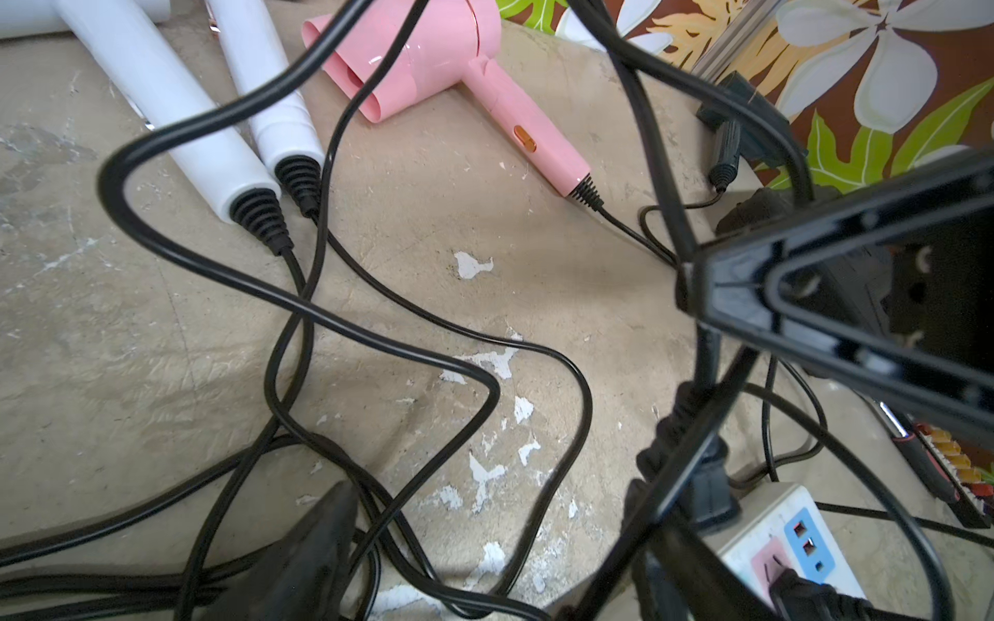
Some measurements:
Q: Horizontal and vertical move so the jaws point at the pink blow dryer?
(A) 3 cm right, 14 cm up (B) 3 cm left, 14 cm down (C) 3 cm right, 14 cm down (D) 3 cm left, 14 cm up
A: D
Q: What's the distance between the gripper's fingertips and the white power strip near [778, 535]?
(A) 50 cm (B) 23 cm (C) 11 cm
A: B
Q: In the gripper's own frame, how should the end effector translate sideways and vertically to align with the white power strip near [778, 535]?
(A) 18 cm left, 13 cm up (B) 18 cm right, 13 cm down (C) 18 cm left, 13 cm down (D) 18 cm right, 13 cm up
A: B
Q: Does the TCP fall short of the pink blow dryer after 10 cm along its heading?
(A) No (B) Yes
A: B
